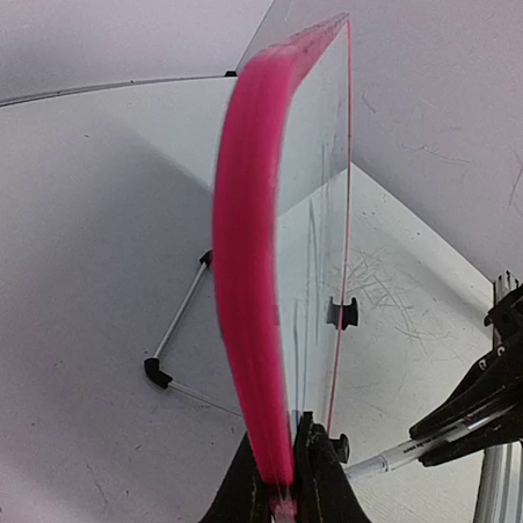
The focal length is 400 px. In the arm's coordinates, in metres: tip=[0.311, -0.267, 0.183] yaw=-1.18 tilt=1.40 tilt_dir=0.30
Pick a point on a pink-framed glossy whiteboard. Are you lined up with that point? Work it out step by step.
Pink-framed glossy whiteboard: at (268, 319)
Spot straight below the gripper: below the picture
Gap right in the picture ≈ -0.031 m
Gap up in the picture ≈ -0.014 m, ignoring height (the point only appears above the landing spot because of the viewpoint)
Picture right, in the arm's axes = (cos(yaw), sin(yaw)) = (cos(-1.18), sin(-1.18)) = (0.381, -0.925)
Picture up, in the arm's axes = (-sin(yaw), cos(yaw)) = (0.925, 0.381)
Move = gap right × picture right + gap up × picture up = -0.031 × (0.381, -0.925) + (-0.014) × (0.925, 0.381) = (-0.025, 0.023) m
New position = tip + move = (0.311, -0.267) + (-0.025, 0.023) = (0.286, -0.244) m
Length of the move = √((-0.025)² + 0.023²) = 0.034 m
Lined up (within 0.02 m)? 0.034 ≥ 0.02, so no
